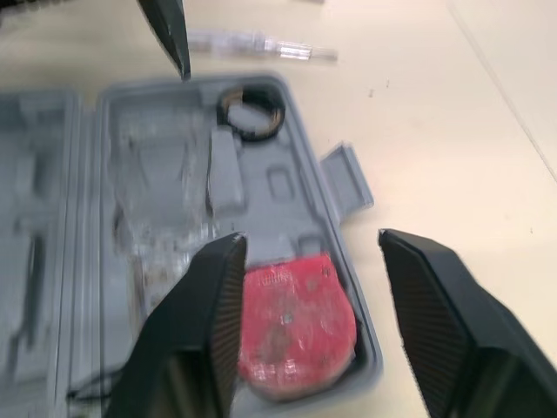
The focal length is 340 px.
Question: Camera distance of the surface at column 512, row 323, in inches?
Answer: It's roughly 2.4 in from the lens.

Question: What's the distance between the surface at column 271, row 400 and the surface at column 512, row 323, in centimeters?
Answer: It's about 12.8 cm.

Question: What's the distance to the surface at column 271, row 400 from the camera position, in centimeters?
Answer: 15.9 cm, roughly.

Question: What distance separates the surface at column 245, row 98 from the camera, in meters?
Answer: Around 0.234 m.

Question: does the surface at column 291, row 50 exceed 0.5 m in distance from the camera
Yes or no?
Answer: No

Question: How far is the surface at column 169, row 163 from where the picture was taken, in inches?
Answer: It's about 8.3 in away.

